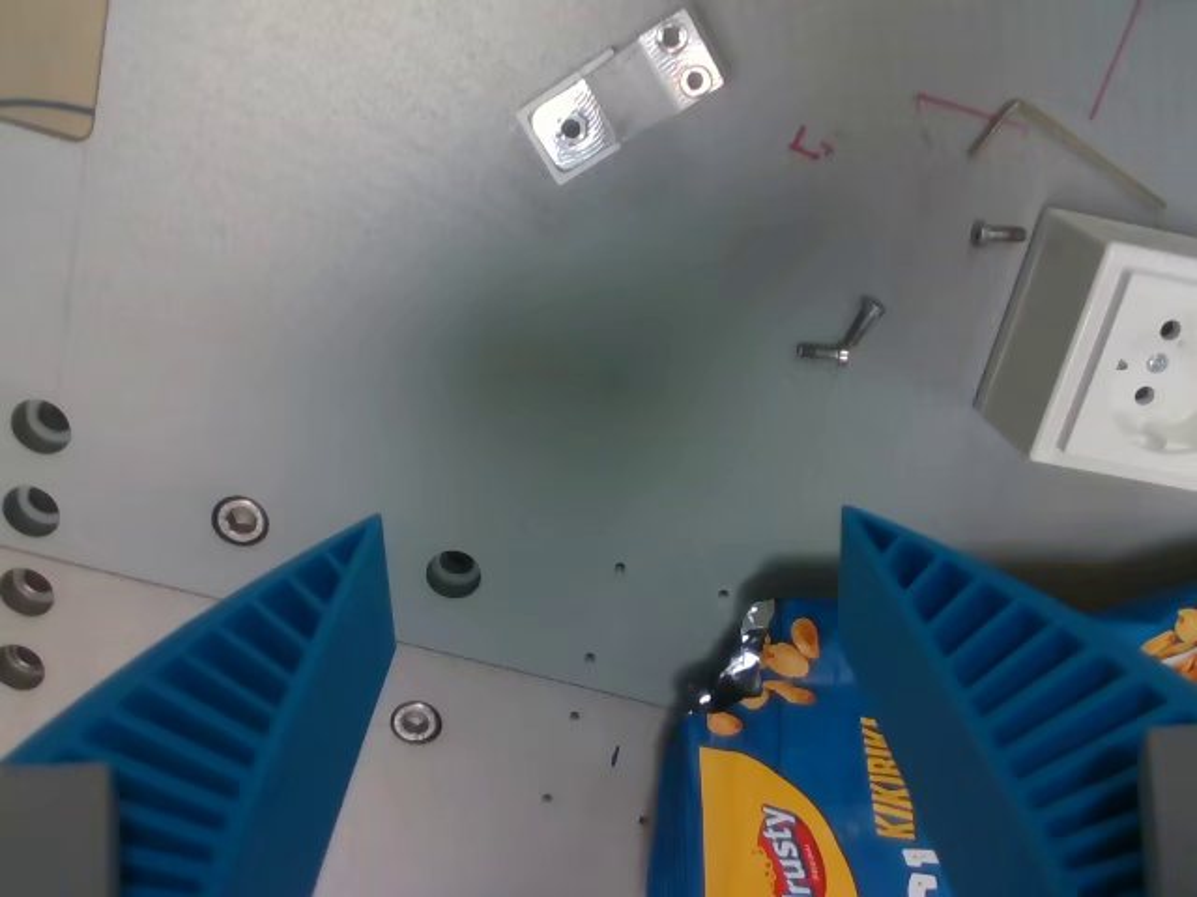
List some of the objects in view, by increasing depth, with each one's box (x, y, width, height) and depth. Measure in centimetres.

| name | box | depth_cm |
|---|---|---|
| metal bracket | [518, 9, 206, 174] | 30.2 |
| white power socket | [978, 209, 219, 281] | 30.7 |
| brown wooden board | [0, 0, 108, 140] | 31.1 |
| small metal screw | [971, 219, 56, 28] | 33.3 |
| blue snack bag | [647, 600, 303, 297] | 35.1 |
| small metal screw | [211, 495, 58, 51] | 37.2 |
| small metal screw | [391, 701, 50, 43] | 40.8 |

